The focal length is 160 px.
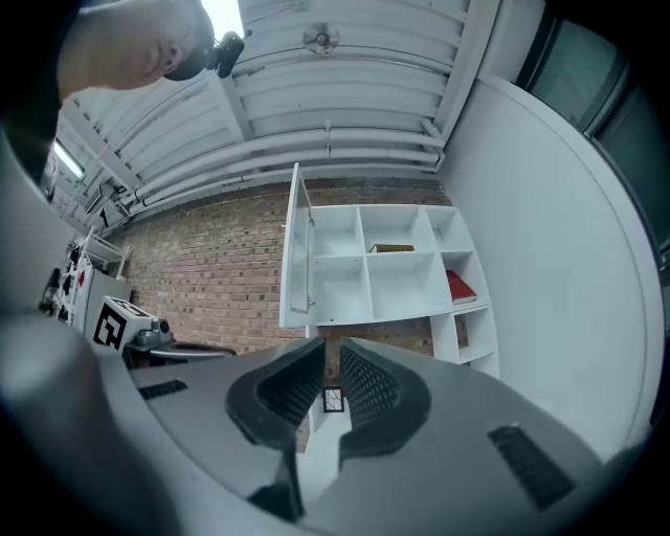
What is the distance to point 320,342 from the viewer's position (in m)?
0.104

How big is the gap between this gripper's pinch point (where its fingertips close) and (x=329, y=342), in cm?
90.6

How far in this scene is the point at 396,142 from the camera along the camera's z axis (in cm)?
120.0

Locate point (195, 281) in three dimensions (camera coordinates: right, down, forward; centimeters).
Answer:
(-116.0, 15.4, 106.4)

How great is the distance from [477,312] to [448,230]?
580 mm

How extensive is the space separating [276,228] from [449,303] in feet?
4.147

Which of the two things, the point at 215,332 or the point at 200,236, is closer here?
the point at 215,332

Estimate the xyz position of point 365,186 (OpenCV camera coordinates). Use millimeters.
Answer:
(288, -701, 1370)

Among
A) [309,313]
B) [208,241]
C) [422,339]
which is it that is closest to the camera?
[309,313]

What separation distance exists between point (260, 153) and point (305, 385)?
5.662 ft

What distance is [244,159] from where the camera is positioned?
123.8 cm

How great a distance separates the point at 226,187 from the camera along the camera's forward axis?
144.9 cm

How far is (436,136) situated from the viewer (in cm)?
100.9

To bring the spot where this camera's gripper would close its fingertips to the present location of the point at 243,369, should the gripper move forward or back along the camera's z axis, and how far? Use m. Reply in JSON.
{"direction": "back", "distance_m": 0.046}

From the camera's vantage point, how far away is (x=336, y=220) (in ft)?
3.264

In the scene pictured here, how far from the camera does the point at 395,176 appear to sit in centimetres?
142.7

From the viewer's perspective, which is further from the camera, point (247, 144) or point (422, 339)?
point (247, 144)

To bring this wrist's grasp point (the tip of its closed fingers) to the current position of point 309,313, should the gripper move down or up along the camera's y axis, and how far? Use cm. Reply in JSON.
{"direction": "down", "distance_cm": 16.6}

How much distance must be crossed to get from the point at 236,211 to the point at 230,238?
0.291m

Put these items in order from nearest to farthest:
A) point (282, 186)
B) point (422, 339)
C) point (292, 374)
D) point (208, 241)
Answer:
point (292, 374) < point (422, 339) < point (208, 241) < point (282, 186)

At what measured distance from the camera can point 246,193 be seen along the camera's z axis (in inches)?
55.12

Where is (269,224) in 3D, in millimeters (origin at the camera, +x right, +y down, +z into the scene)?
(-538, -315, 1238)

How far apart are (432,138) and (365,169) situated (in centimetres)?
68.1

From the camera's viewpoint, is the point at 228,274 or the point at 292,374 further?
the point at 228,274

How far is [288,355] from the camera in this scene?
8.2 cm

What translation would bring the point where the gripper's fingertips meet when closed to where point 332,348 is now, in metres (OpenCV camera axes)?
(-0.007, 0.464, 0.783)

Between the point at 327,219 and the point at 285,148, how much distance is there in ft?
2.927
